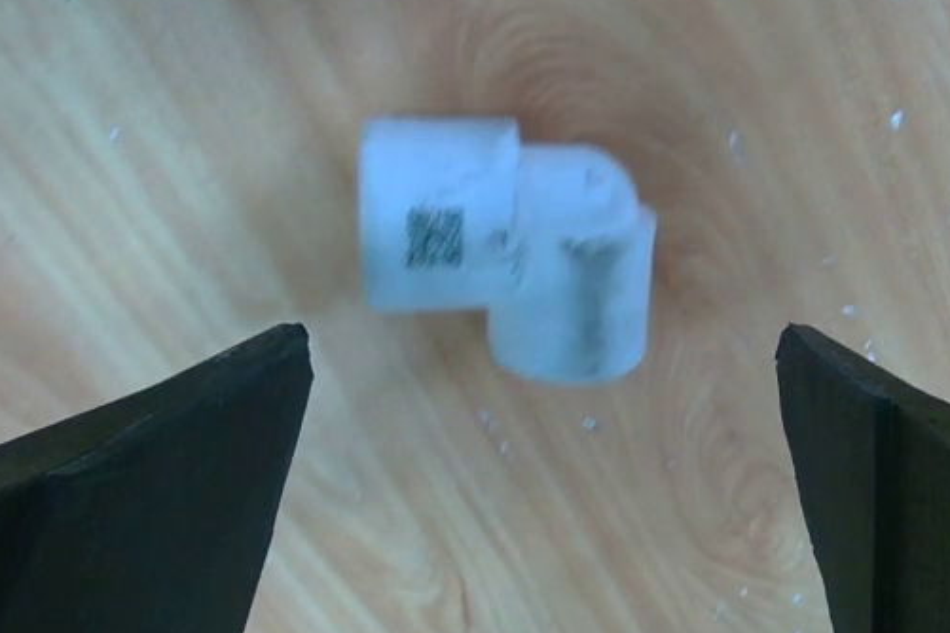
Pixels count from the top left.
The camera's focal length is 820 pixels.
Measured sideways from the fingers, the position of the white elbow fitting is 6 millimetres left.
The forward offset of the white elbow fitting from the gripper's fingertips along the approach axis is 14 millimetres.
